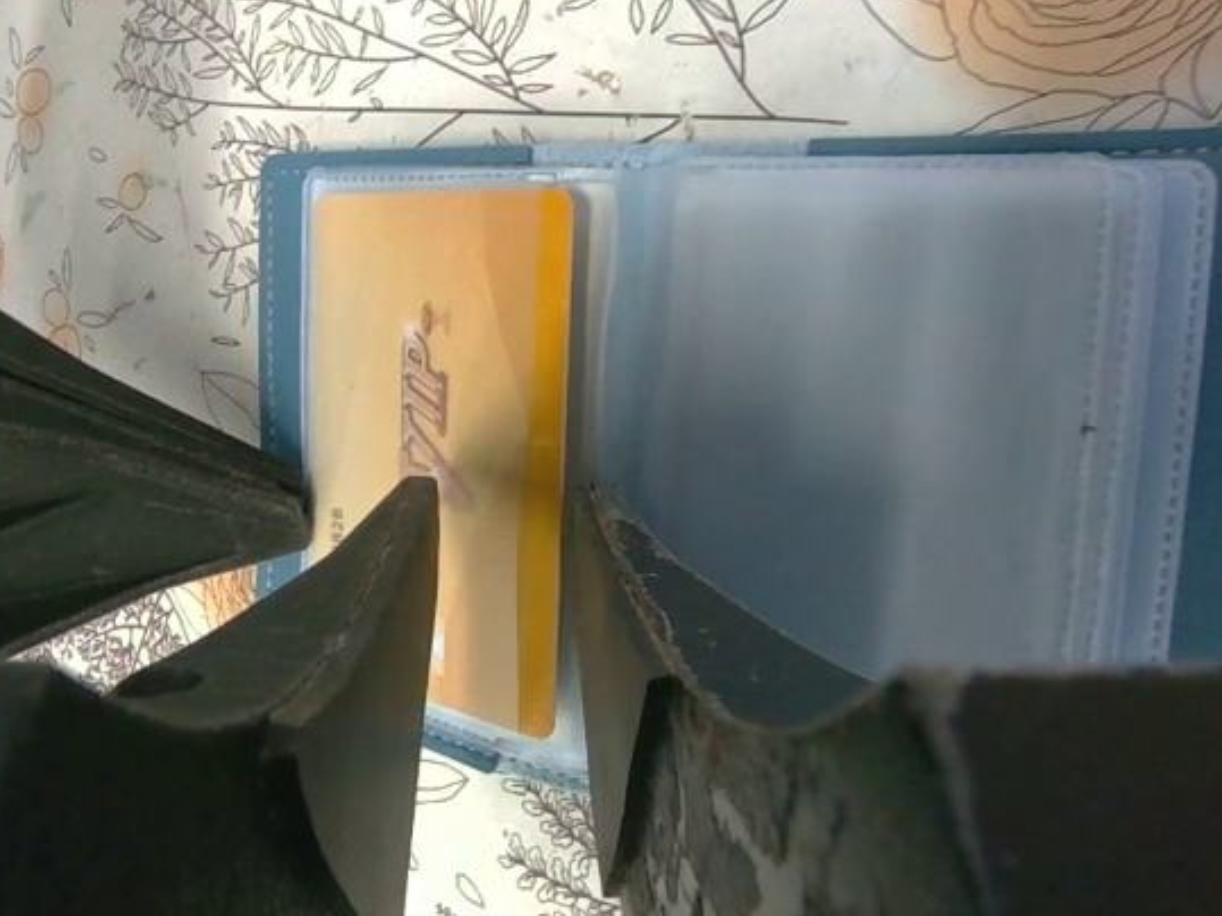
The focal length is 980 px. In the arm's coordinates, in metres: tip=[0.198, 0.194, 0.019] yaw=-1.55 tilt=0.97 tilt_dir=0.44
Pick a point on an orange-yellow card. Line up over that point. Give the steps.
Orange-yellow card: pixel (440, 264)
Going straight down, the gripper lands at: (519, 499)
Gap right in the picture ≈ -0.014 m
Gap up in the picture ≈ 0.037 m
Picture right, in the arm's axes = (cos(yaw), sin(yaw)) = (cos(-1.55), sin(-1.55)) = (0.021, -1.000)
Picture up, in the arm's axes = (-sin(yaw), cos(yaw)) = (1.000, 0.021)
Move = gap right × picture right + gap up × picture up = -0.014 × (0.021, -1.000) + 0.037 × (1.000, 0.021) = (0.037, 0.015) m
Goal = tip + move = (0.198, 0.194) + (0.037, 0.015) = (0.235, 0.209) m
Length of the move = √(0.037² + 0.015²) = 0.040 m
Lined up before the move (within 0.02 m)? 0.040 ≥ 0.02, so no
